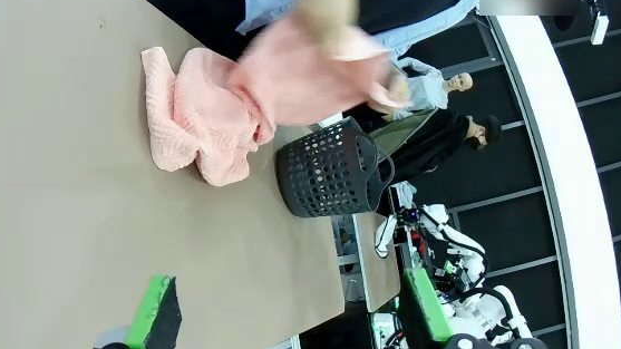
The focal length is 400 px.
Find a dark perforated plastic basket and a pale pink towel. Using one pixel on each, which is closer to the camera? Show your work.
Dark perforated plastic basket: at (328, 168), depth ≈ 89.7 cm
Pale pink towel: at (214, 112), depth ≈ 67.0 cm
Depths: 67.0 < 89.7
Closer to the camera: pale pink towel
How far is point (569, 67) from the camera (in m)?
4.175
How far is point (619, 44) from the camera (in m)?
3.879
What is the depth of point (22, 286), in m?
0.317
